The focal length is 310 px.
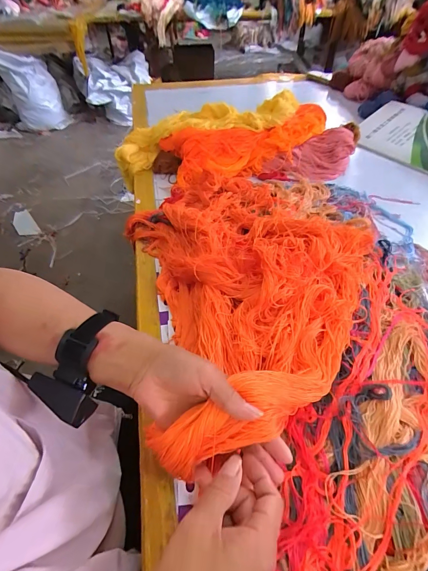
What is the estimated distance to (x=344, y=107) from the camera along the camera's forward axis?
104.9 cm

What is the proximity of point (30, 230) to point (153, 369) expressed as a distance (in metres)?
1.826

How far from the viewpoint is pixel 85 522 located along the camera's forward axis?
27.0cm

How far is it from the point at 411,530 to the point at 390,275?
34.0cm

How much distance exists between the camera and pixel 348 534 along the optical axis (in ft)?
0.902

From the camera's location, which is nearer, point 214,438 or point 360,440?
point 214,438

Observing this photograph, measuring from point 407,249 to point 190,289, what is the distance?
1.323 feet

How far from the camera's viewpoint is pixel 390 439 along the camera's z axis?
31.9 cm

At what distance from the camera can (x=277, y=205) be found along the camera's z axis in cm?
57.1

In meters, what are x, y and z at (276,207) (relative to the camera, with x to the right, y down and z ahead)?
(0.117, -0.146, 0.569)

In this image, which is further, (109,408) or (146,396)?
(109,408)

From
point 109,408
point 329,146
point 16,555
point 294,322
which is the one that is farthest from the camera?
point 329,146

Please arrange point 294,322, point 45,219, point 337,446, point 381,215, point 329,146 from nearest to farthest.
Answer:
point 337,446 < point 294,322 < point 381,215 < point 329,146 < point 45,219

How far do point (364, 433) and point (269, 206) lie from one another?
1.316 feet

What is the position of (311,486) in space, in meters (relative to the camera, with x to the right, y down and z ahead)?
(0.098, 0.200, 0.304)

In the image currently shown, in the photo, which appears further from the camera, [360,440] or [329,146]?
[329,146]

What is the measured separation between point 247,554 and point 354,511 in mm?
147

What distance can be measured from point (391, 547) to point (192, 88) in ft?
4.655

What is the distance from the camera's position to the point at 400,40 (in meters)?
0.971

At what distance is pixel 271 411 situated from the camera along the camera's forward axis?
0.282m

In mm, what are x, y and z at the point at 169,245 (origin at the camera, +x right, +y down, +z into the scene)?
(-79, -71, 545)

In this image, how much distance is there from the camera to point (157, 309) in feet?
1.561

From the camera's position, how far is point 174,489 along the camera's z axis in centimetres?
31.3
